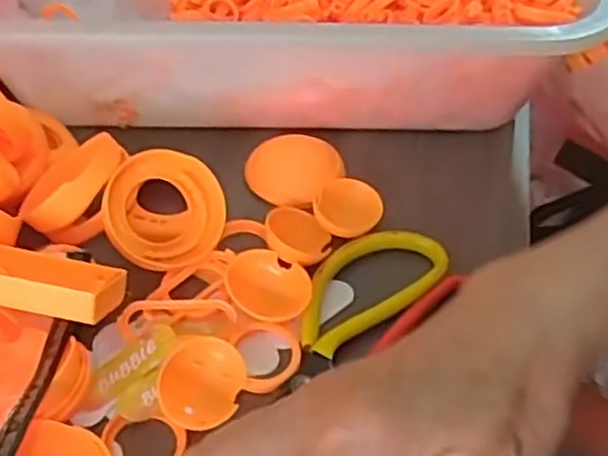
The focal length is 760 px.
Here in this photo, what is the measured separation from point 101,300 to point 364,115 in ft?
0.681

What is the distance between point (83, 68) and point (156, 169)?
0.254 ft

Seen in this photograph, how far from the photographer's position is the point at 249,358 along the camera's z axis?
0.360 metres

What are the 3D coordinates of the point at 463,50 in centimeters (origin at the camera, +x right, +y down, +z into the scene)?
(7.9, -8.8, 37.7)

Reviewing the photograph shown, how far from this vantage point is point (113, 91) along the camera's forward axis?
42.7 cm

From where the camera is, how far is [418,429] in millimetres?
196

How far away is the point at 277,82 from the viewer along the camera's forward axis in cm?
41.6

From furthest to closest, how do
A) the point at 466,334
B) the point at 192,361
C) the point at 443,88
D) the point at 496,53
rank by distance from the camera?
the point at 443,88 → the point at 496,53 → the point at 192,361 → the point at 466,334

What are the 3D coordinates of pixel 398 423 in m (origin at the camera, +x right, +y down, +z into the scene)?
(0.024, 0.050, 0.196)

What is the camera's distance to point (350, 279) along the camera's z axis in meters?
0.381

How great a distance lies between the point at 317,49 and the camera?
379mm

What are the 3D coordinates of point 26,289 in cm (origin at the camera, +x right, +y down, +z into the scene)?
(-11.2, 2.5, 30.5)

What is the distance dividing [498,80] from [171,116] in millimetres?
189

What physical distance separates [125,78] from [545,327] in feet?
0.919

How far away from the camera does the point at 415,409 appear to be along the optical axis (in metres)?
0.199

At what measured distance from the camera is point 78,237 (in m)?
0.372

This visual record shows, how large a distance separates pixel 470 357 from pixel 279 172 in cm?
22.8

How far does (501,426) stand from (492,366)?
0.055 ft

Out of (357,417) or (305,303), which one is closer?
(357,417)

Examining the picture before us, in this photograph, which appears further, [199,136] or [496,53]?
[199,136]

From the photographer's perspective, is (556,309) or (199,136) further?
(199,136)

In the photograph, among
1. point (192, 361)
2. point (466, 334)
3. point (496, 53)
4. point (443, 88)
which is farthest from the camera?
point (443, 88)

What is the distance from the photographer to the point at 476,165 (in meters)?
0.453
